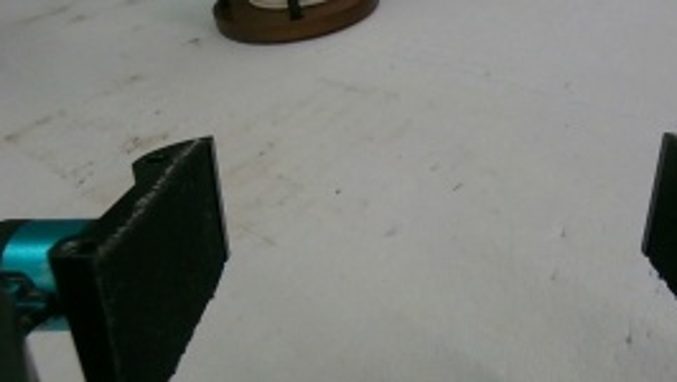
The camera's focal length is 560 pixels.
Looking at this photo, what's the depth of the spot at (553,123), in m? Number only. 0.221
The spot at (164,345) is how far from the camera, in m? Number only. 0.085
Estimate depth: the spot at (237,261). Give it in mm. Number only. 189
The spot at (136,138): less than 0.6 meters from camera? yep
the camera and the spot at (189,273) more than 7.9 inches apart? nope
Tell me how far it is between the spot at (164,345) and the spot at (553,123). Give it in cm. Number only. 18.5
